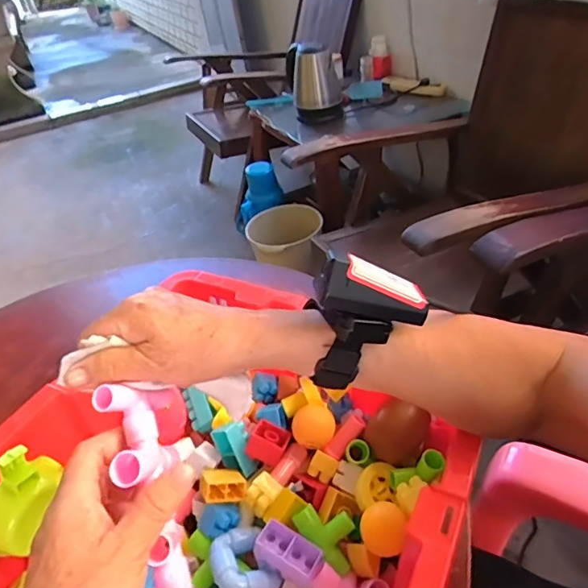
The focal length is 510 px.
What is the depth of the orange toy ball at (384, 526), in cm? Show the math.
Edge pixels: (383, 501), (383, 558)
Actual size: about 4.5 cm
Size in the image = 558 - 501 = 57 px
Depth = focal length * actual size / size in the image = 510 * 4.5 / 57 = 40.3 cm
